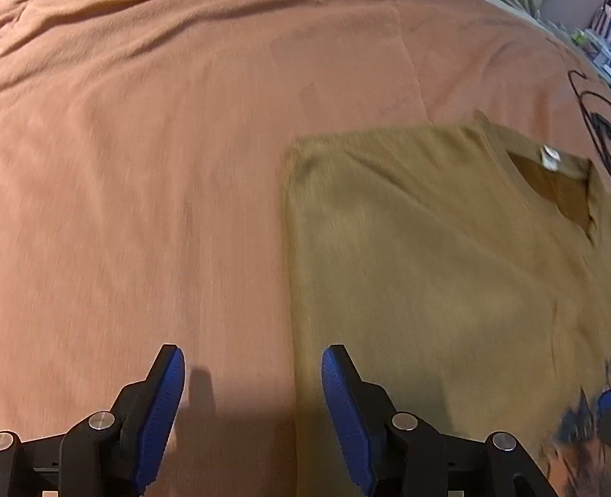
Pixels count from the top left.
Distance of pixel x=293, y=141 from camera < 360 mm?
Yes
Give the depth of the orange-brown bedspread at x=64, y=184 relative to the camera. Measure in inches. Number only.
6
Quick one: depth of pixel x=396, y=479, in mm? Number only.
63
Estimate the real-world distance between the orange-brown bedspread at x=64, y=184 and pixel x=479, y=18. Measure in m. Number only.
0.51
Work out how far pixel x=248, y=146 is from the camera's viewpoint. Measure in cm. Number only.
19
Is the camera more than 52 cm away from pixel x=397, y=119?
No
